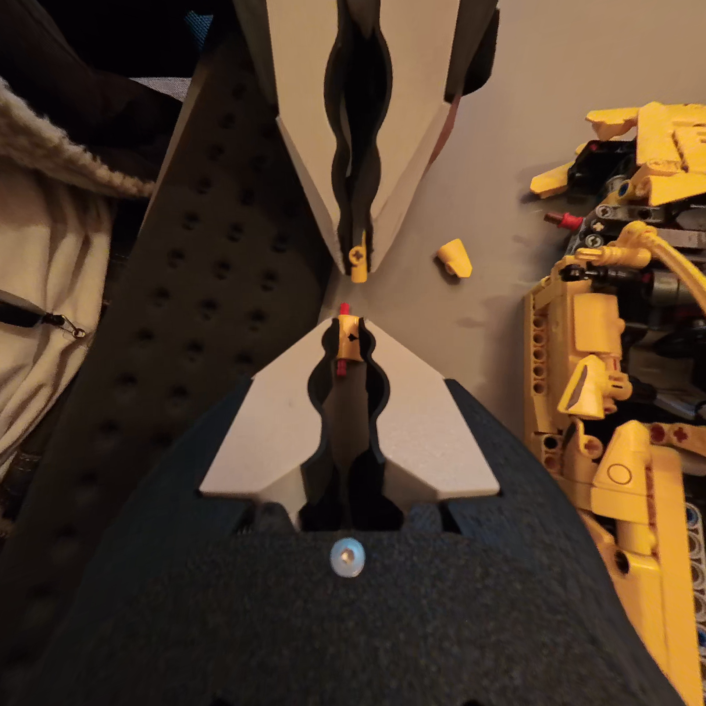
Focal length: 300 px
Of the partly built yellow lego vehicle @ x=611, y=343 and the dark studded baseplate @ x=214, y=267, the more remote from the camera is the dark studded baseplate.
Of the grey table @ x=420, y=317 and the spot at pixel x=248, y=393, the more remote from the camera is the grey table @ x=420, y=317.
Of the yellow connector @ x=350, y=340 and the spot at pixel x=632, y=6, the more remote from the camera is the spot at pixel x=632, y=6.
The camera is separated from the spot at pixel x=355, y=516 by 13.8 cm.
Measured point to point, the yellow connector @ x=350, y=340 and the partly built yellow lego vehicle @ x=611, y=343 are 10.5 cm apart.
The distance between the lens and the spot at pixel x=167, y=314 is 14.2 cm.
